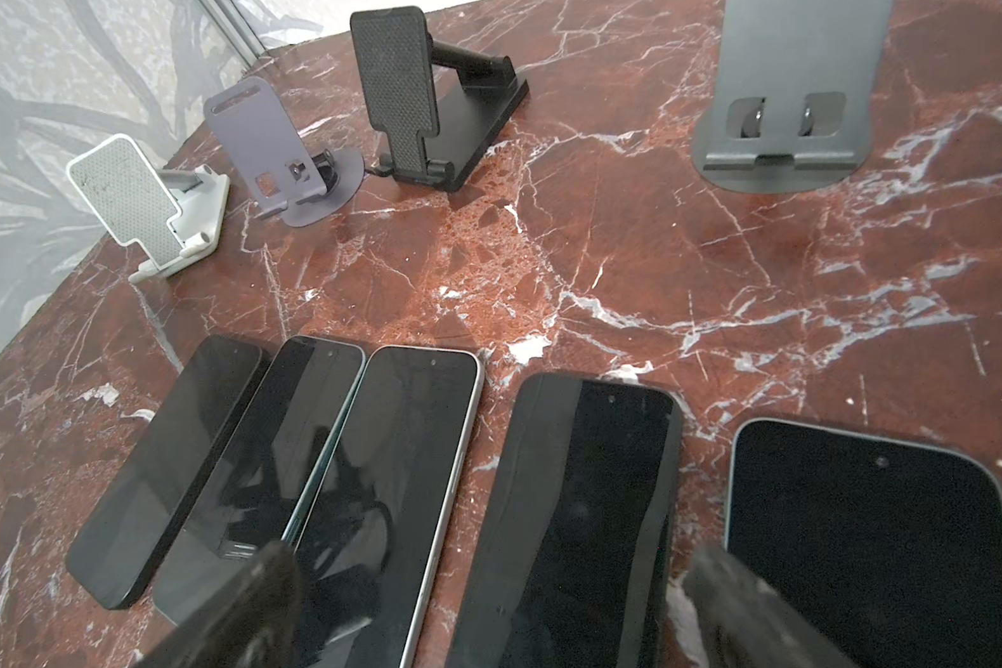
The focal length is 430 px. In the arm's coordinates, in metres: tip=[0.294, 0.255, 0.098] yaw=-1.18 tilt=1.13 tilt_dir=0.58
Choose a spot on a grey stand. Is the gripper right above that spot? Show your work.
Grey stand: at (803, 65)
Spot straight below the gripper: (564, 597)
Gap right in the image ≈ 0.132 m
Gap up in the image ≈ 0.172 m
Image right, in the arm's axes = (cos(yaw), sin(yaw)) = (cos(-1.18), sin(-1.18)) = (0.381, -0.925)
Image up, in the arm's axes = (-sin(yaw), cos(yaw)) = (0.925, 0.381)
Move = gap right × image right + gap up × image up = 0.132 × (0.381, -0.925) + 0.172 × (0.925, 0.381) = (0.209, -0.057) m
New position = tip + move = (0.294, 0.255) + (0.209, -0.057) = (0.503, 0.198) m
Length of the move = √(0.209² + (-0.057)²) = 0.217 m
Lined up (within 0.02 m)? 0.217 ≥ 0.02, so no
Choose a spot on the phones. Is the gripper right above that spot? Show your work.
Phones: at (585, 462)
Spot straight below the gripper: (564, 597)
Gap right in the image ≈ 0.014 m
Gap up in the image ≈ 0.044 m
Image right, in the arm's axes = (cos(yaw), sin(yaw)) = (cos(-1.18), sin(-1.18)) = (0.381, -0.925)
Image up, in the arm's axes = (-sin(yaw), cos(yaw)) = (0.925, 0.381)
Move = gap right × image right + gap up × image up = 0.014 × (0.381, -0.925) + 0.044 × (0.925, 0.381) = (0.046, 0.004) m
New position = tip + move = (0.294, 0.255) + (0.046, 0.004) = (0.340, 0.259) m
Length of the move = √(0.046² + 0.004²) = 0.046 m
Lined up (within 0.02 m)? 0.046 ≥ 0.02, so no
